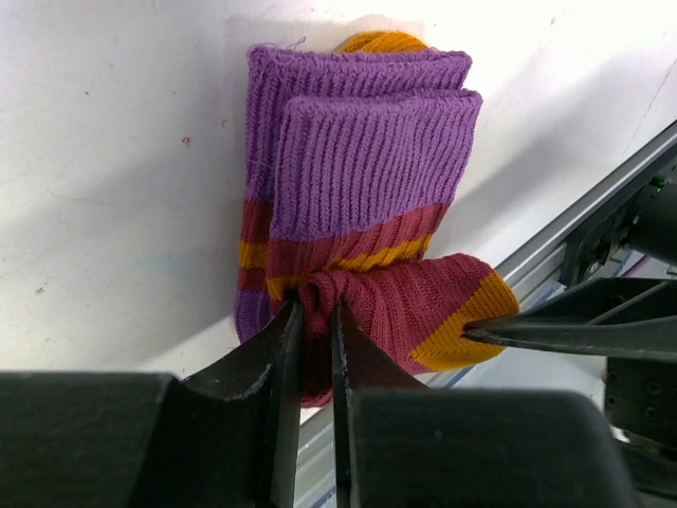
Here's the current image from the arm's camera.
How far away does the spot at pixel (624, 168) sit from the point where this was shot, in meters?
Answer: It's about 0.325 m away.
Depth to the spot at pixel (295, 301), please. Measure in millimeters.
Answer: Its depth is about 135 mm.
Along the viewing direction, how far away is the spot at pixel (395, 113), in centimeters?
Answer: 11.7 cm or so.
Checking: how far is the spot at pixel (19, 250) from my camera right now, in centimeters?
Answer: About 10.3 cm.
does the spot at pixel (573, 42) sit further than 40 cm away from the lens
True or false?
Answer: false
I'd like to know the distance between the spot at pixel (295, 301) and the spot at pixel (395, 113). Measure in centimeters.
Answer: Somewhere around 6.5 cm.
